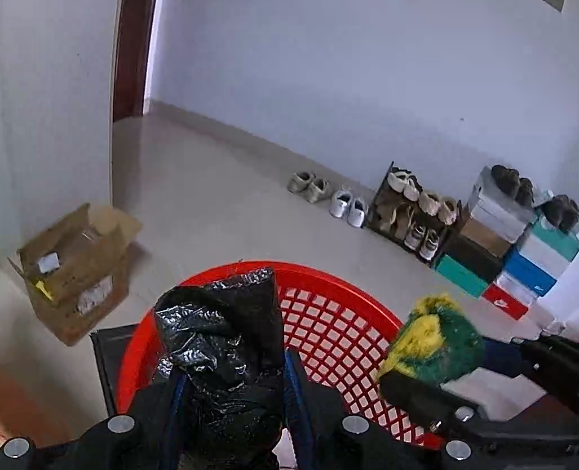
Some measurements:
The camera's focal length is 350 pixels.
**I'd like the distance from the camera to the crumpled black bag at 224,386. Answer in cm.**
9.5 cm

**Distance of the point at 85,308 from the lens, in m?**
0.757 m

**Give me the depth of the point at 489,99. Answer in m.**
1.295 m

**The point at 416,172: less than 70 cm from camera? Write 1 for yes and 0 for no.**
0

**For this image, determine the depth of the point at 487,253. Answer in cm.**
143.2 cm

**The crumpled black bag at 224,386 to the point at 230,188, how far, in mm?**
1496 mm

